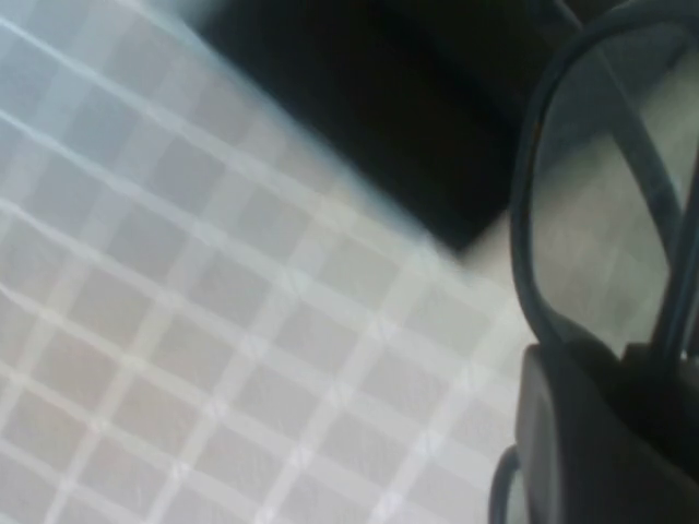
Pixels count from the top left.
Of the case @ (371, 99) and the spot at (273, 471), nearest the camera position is the case @ (371, 99).
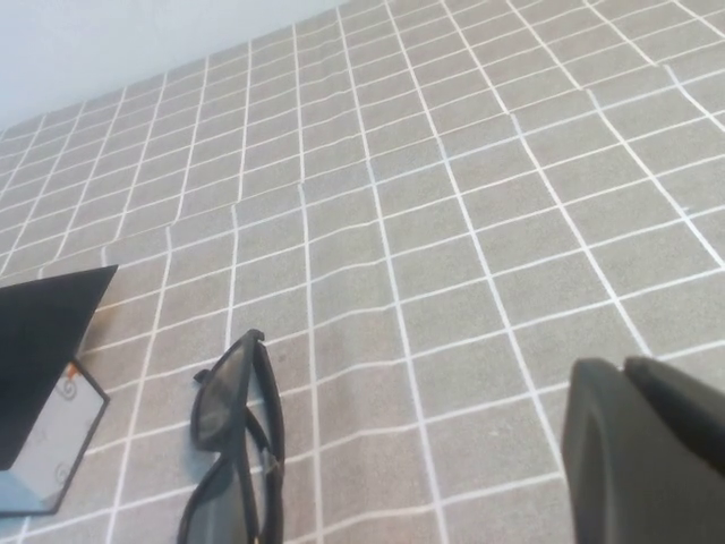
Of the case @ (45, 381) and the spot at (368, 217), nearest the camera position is the case @ (45, 381).
